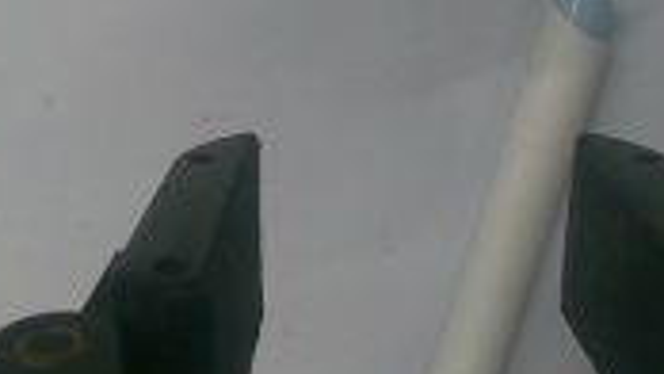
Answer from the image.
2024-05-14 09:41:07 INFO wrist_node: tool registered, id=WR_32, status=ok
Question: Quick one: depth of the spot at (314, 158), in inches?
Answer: ~6.3in

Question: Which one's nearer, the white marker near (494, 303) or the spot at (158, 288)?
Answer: the spot at (158, 288)

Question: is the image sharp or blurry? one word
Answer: Blurry

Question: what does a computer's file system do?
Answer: It organizes how files are stored, named and found on a drive.

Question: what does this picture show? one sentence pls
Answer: Two dark gripper fingers sit on either side of a pale surface, with a white cylindrical object with a light blue end near the right finger.

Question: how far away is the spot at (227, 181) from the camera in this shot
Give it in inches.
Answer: ~3.8in

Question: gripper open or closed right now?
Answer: It's open

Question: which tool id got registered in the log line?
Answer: WR_32

